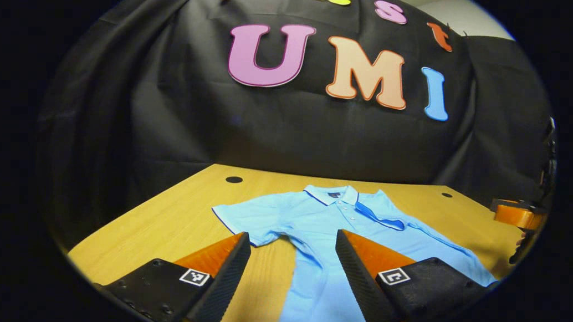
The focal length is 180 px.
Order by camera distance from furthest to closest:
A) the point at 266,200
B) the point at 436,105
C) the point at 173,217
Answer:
the point at 436,105, the point at 266,200, the point at 173,217

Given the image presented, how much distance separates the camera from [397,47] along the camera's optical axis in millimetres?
499

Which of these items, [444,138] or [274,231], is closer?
[274,231]

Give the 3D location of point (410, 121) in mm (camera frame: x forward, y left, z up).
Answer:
(578, -505, 186)

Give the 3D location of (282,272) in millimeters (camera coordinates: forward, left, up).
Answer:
(188, 7, -164)

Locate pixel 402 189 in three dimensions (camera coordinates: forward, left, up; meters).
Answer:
(0.579, -0.450, -0.129)

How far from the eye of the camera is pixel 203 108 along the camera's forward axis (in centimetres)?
58.1

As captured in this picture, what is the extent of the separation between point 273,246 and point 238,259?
15.9 centimetres

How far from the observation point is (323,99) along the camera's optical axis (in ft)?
1.89

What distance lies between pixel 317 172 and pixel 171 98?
26.42 inches

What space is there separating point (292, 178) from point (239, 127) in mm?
281

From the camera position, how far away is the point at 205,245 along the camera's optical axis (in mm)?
219

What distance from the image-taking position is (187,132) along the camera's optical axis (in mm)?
600

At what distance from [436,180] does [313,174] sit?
0.64 metres

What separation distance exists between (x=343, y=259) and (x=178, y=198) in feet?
1.25

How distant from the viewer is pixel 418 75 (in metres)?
0.52

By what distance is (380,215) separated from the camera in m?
0.36

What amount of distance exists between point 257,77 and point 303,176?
1.449 ft

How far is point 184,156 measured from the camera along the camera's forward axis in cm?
61.9

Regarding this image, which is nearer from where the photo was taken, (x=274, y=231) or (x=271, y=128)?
(x=274, y=231)

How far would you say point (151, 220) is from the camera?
239mm

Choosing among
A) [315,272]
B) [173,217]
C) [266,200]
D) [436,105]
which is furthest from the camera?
[436,105]
